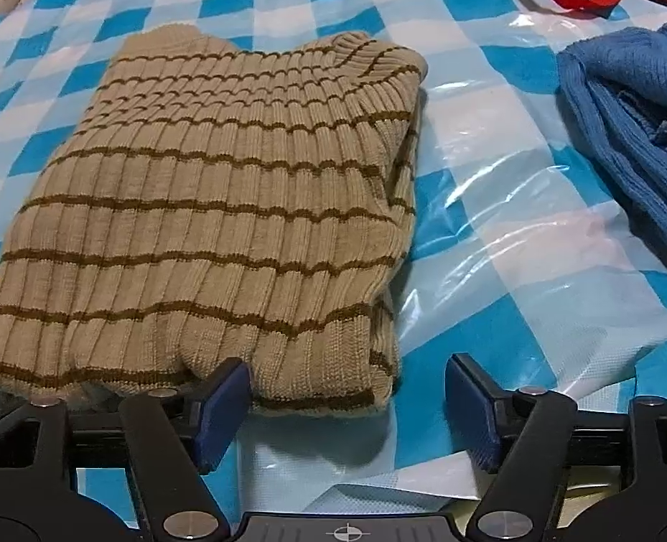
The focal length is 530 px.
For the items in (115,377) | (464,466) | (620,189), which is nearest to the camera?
(464,466)

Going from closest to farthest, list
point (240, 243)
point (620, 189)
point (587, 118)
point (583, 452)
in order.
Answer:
1. point (583, 452)
2. point (240, 243)
3. point (620, 189)
4. point (587, 118)

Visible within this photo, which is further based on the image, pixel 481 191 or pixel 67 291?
pixel 481 191

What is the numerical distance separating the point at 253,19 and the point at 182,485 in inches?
18.32

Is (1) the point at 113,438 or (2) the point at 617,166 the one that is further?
(2) the point at 617,166

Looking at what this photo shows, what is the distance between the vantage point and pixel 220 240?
0.659 ft

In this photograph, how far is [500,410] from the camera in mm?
97

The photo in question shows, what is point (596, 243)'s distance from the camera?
0.200 metres

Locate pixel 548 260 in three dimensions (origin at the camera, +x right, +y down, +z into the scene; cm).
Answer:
(8.4, -0.4, 19.8)

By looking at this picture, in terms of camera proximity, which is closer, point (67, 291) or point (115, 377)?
point (115, 377)

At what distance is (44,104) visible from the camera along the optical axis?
0.379 metres

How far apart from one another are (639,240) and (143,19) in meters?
0.490

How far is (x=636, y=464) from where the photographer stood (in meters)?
0.066

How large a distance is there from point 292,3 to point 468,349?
16.10 inches

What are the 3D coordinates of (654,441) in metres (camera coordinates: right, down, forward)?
(0.050, 0.027, 0.070)

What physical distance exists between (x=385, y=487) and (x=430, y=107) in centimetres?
22.2

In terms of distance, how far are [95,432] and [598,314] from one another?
0.151 meters

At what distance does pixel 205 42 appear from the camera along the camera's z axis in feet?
1.113

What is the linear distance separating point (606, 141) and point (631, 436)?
22.0 cm

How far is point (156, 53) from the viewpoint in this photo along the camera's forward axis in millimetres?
331

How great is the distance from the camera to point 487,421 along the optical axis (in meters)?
0.098

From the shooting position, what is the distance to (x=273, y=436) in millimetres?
179

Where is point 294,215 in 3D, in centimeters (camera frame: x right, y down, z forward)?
(-1.5, -2.2, 20.8)
